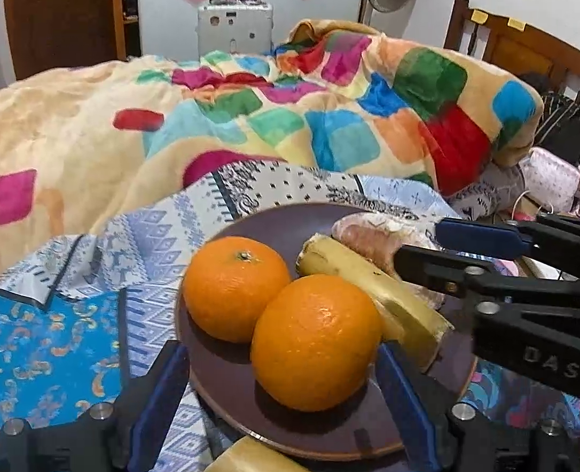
the plate seen at 230,380 distance to camera: 0.16 meters
the patterned cloth seen at 31,354 z distance from camera: 0.16 meters
the multicoloured blanket seen at 230,118 depth (from camera): 0.51 meters
farther one between the spot at 527,405 and the spot at 128,432: the spot at 527,405
the spot at 172,75 distance from lens: 0.70 meters
camera proximity the spot at 154,326 vs the spot at 276,237: the spot at 154,326
the spot at 296,67 camera depth: 0.88 meters
